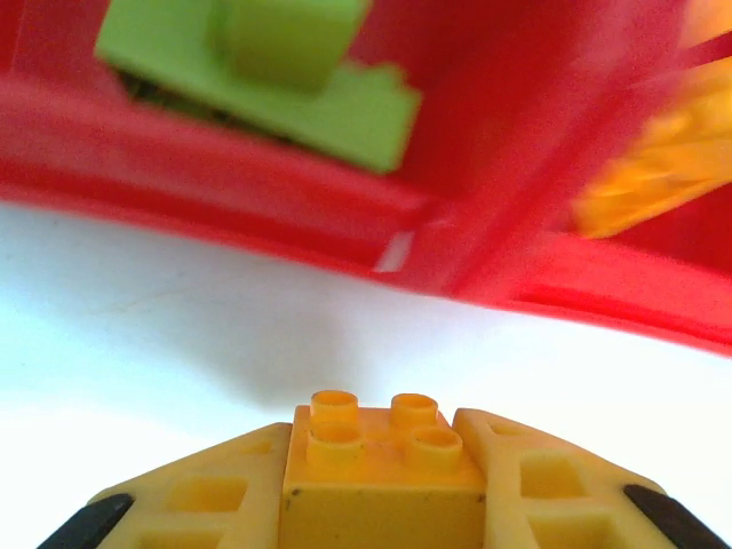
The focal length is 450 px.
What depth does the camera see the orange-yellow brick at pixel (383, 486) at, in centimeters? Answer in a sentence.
It's 6.1 centimetres away.
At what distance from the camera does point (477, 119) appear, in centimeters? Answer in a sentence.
The depth is 9.2 centimetres.
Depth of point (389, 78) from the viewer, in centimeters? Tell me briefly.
10.0 centimetres, roughly.
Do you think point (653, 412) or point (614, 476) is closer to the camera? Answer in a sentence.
The closer one is point (614, 476).
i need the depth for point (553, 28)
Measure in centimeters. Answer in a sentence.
The camera is 7.5 centimetres from point (553, 28).
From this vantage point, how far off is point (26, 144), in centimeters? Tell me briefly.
Around 7.8 centimetres.
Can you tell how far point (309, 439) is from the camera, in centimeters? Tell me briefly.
Close to 7.0 centimetres.
